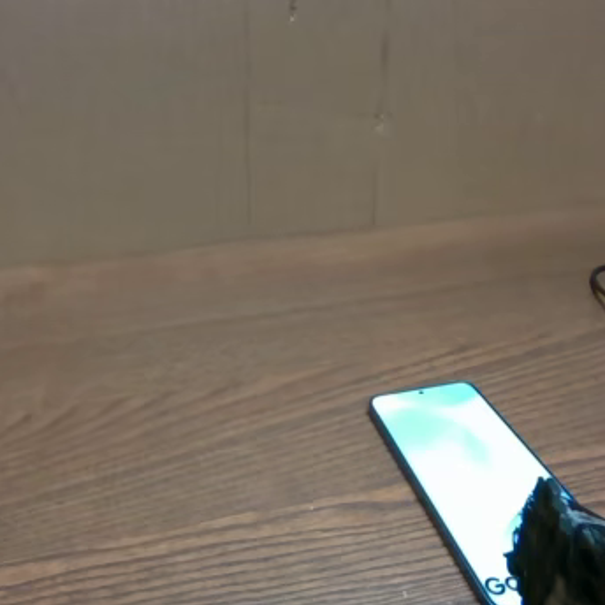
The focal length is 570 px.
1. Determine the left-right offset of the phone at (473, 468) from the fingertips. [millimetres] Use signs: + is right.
121
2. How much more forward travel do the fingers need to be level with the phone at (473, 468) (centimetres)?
17.9
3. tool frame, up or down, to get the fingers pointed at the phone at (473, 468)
down
